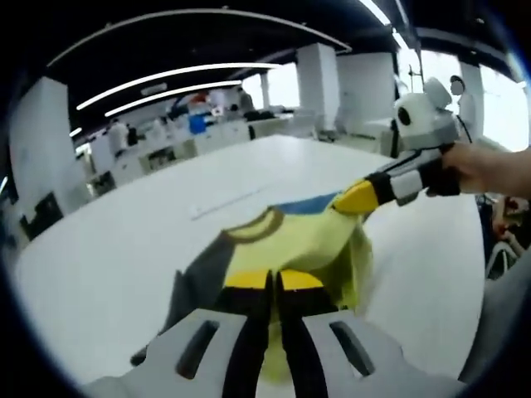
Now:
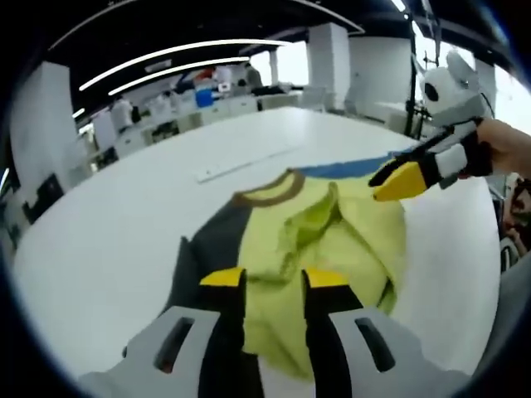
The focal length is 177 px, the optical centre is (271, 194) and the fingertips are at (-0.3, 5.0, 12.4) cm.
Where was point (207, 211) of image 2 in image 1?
[197, 246]
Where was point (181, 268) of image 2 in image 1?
[176, 296]
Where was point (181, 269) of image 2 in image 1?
[176, 297]
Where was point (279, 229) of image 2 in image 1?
[257, 264]
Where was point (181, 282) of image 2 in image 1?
[177, 308]
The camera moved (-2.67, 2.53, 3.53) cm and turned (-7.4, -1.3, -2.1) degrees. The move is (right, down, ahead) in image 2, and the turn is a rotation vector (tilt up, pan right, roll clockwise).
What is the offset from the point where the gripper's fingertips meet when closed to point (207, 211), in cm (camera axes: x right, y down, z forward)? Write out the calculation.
Same point in image 1: (197, 246)
Lens distortion: small
Without the rotation = (197, 246) rotated by (7.4, 1.3, 2.1) degrees = (202, 219)
Parallax in y = 219 - 211 = 8 px, too small to triangulate
Depth ≈ 26.9 cm
Right of the camera ≈ -10.2 cm
Down from the camera ≈ 2.6 cm
Offset = (right, down, depth) - fingertips = (-10.2, 2.6, 26.9) - (-0.3, 5.0, 12.4) = (-9.9, -2.4, 14.5) cm
Would the fingertips close on that exact spot? no
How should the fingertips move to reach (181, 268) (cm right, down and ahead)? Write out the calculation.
Same point in image 1: (176, 296)
Lens distortion: too large to triangulate
Depth ≈ 15.4 cm
Right of the camera ≈ -9.4 cm
Down from the camera ≈ 7.6 cm
Offset = (right, down, depth) - fingertips = (-9.4, 7.6, 15.4) - (-0.3, 5.0, 12.4) = (-9.1, 2.6, 3.0) cm
Would the fingertips close on that exact spot? no
